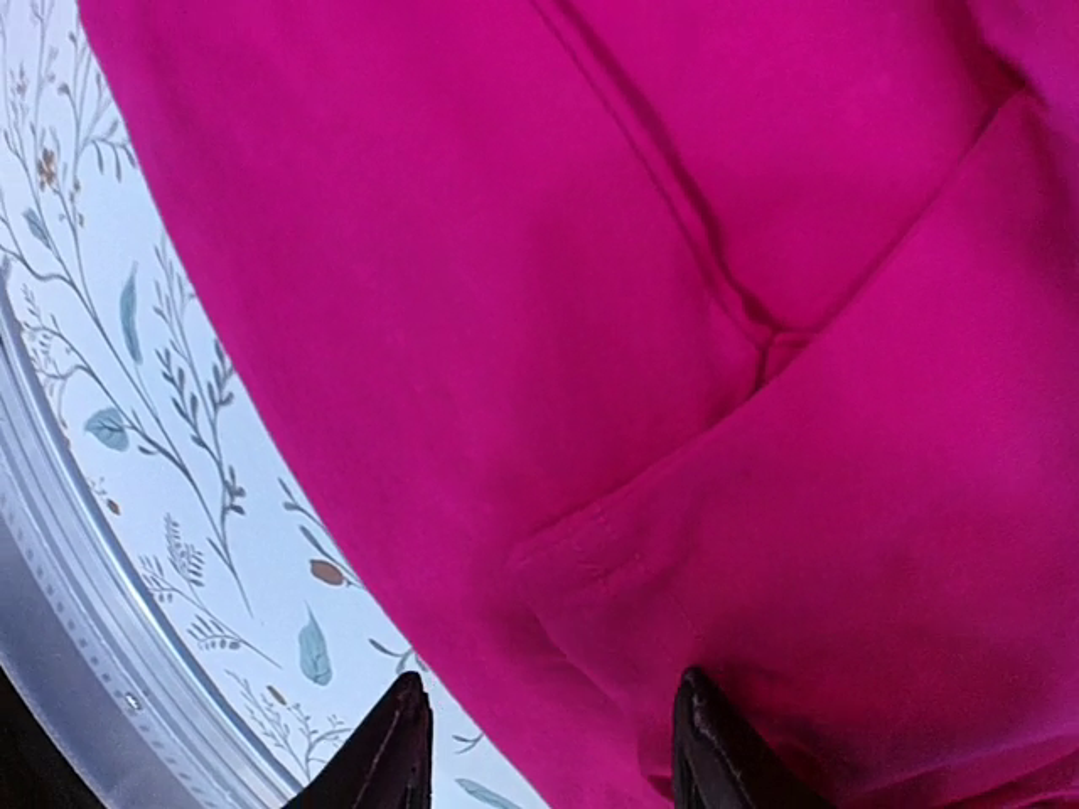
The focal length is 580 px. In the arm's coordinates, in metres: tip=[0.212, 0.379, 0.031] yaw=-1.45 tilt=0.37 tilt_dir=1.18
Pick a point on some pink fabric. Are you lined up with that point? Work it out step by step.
Pink fabric: at (646, 324)
Where the gripper would land: (566, 661)
Error right in the image ≈ 0.013 m
Error up in the image ≈ 0.064 m
Image right, in the arm's axes = (cos(yaw), sin(yaw)) = (cos(-1.45), sin(-1.45)) = (0.121, -0.993)
Image up, in the arm's axes = (-sin(yaw), cos(yaw)) = (0.993, 0.121)
Move = error right × image right + error up × image up = 0.013 × (0.121, -0.993) + 0.064 × (0.993, 0.121) = (0.065, -0.005) m
New position = tip + move = (0.212, 0.379) + (0.065, -0.005) = (0.277, 0.374) m
Length of the move = √(0.065² + (-0.005)²) = 0.065 m
Lined up (within 0.02 m)? 0.065 ≥ 0.02, so no
